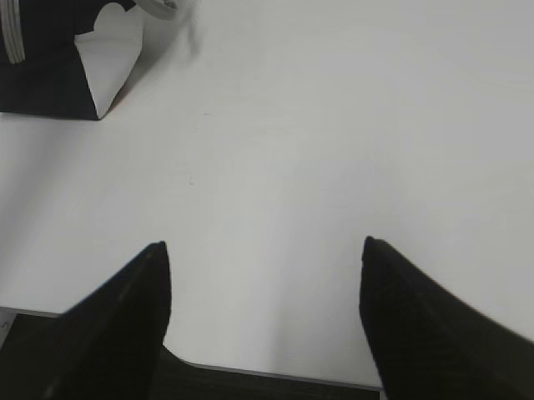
1. In its own camera frame, must the tool tip rise or drop to point straight at the bag at x=69, y=52?
Up, toward the bag at x=69, y=52.
2. Does the zipper lie left or right of the jaws?
Left for the zipper.
3. Left or right: where is the bag at x=69, y=52 relative to the jaws?
Left, as far as I can tell.
4. Is the bag at x=69, y=52 beyond where the jaws end up after a 50 cm advance along their pointing direction? Answer yes or no.
no
5. Looking at this photo, what's the depth of the zipper? Answer in cm.
About 36.4 cm from the camera.
